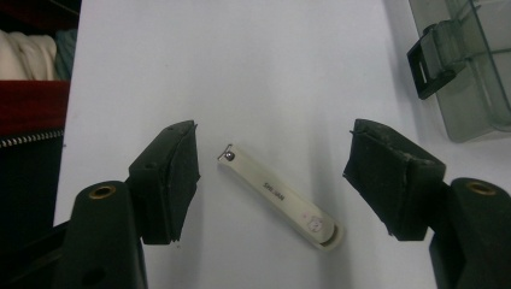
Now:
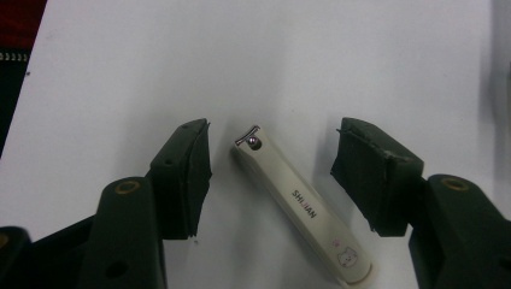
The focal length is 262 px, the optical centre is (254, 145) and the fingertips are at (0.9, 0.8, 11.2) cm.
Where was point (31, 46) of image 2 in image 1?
[64, 122]
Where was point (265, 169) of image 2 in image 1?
[240, 173]
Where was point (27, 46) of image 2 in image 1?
[59, 124]
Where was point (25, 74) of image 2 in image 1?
[63, 146]
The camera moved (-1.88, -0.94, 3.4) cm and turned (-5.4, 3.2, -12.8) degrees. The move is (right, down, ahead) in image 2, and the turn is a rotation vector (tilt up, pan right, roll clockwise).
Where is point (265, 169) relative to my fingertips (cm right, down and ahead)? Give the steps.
Match in image 1: (240, 173)
Lens distortion: small
Corrected for the turn = (240, 173) rotated by (5.4, -3.2, 12.8) degrees = (222, 143)
Disparity in x = 222 − 265 = -43 px
Pixels from centre = 222 − 254 = -32 px
Depth = (focal length × move right − pixels from centre × move ahead) ÷ disparity = (262 × (-1.88) − (-32) × 3.4) ÷ (-43) = (-492.56 − (-108.8)) ÷ (-43) = -383.76 ÷ (-43) = 8.9 cm
Right of the camera = (x − centre x) × depth ÷ focal length = (265 − 254) × 8.9 ÷ 262 = 0.4 cm
Down from the camera = (y − centre y) × depth ÷ focal length = (169 − 145) × 8.9 ÷ 262 = 0.8 cm
Offset = (right, down, depth) − fingertips = (0.4, 0.8, 8.9) − (0.9, 0.8, 11.2) = (-0.5, 0.0, -2.3) cm
Would closing now pinch that exact spot? yes
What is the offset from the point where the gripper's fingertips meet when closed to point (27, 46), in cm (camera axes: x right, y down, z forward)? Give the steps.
Match in image 1: (59, 124)
Lens distortion: small
Corrected for the turn = (59, 124) rotated by (5.4, -3.2, 12.8) degrees = (44, 50)
Disparity in x = 44 − 27 = 17 px
Pixels from centre = 44 − 254 = -210 px
Depth = (focal length × move right − pixels from centre × move ahead) ÷ disparity = (262 × (-1.88) − (-210) × 3.4) ÷ 17 = (-492.56 − (-714)) ÷ 17 = 221.44 ÷ 17 = 13.0 cm
Right of the camera ≈ -11.4 cm
Down from the camera ≈ -5.0 cm
Offset = (right, down, depth) − fingertips = (-11.4, -5.0, 13.0) − (0.9, 0.8, 11.2) = (-12.3, -5.8, 1.8) cm
Would closing now pinch that exact spot? no
